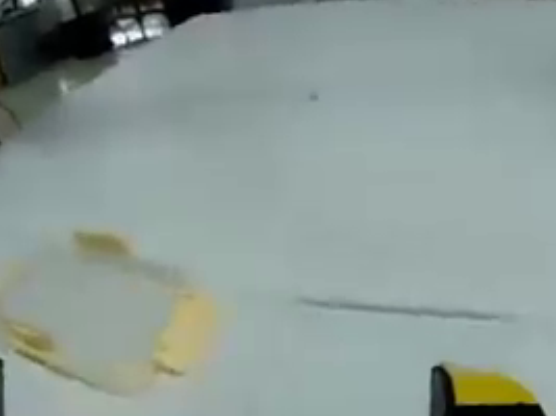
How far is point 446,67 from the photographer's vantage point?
561 millimetres

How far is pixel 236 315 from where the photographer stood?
0.281 metres

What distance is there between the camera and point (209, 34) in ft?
3.167

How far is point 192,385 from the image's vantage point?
240 mm

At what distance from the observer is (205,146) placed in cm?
47.9

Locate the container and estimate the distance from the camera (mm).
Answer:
(105, 315), 292 mm

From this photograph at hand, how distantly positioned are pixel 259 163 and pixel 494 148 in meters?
0.232

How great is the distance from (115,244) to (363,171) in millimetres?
220

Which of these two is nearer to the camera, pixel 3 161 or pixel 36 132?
pixel 3 161

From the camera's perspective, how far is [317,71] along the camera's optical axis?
0.623 metres

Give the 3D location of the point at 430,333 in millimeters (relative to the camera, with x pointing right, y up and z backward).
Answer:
(91, -74, -244)

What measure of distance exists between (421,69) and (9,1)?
5.598m

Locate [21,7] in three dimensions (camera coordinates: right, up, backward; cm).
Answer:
(-304.5, 243.7, -428.3)

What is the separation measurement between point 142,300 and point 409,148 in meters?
0.274

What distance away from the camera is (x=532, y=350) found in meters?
0.216

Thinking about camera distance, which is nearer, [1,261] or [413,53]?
[1,261]

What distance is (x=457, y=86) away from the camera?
19.81 inches

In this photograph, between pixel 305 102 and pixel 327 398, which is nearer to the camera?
pixel 327 398
